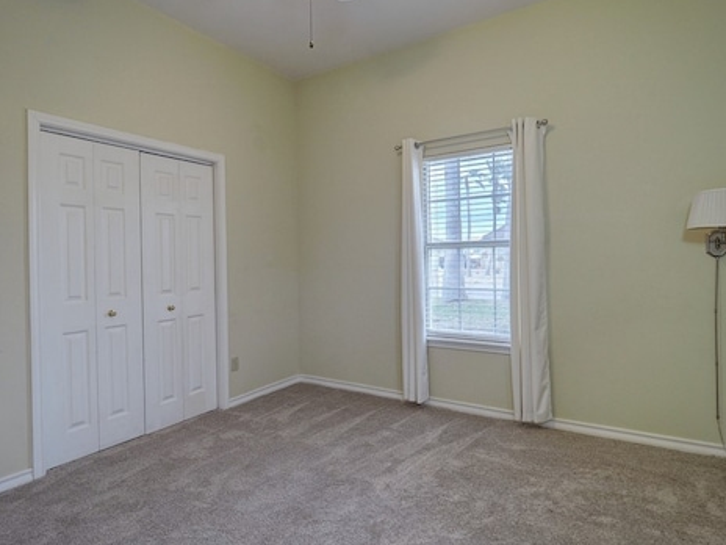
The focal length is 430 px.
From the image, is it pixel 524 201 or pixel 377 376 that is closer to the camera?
pixel 524 201

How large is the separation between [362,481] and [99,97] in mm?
2850

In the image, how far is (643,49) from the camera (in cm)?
265

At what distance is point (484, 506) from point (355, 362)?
2016 millimetres

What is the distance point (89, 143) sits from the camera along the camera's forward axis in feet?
9.08

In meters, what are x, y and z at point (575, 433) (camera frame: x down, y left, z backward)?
(1.10, -1.47, -2.91)

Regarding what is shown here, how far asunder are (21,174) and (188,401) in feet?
6.21

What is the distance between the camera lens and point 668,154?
259cm

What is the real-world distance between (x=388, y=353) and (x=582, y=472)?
1778mm

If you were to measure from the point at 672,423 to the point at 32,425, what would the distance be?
149 inches

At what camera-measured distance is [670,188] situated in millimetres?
2587

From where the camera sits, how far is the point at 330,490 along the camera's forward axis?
2275 mm

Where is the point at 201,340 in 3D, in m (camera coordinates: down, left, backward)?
(0.55, 1.29, -3.49)

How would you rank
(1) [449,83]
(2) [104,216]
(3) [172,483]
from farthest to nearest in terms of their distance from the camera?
(1) [449,83] > (2) [104,216] > (3) [172,483]

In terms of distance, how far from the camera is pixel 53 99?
8.40ft

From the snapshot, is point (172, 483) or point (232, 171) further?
point (232, 171)

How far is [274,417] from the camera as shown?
3364 mm

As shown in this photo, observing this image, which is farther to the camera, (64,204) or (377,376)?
(377,376)

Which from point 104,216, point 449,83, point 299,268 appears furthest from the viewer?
point 299,268

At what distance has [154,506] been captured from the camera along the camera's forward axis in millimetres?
2176

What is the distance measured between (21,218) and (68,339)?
2.47 feet

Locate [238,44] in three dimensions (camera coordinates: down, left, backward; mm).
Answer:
(-1887, 1023, -3557)

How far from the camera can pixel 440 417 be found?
328cm
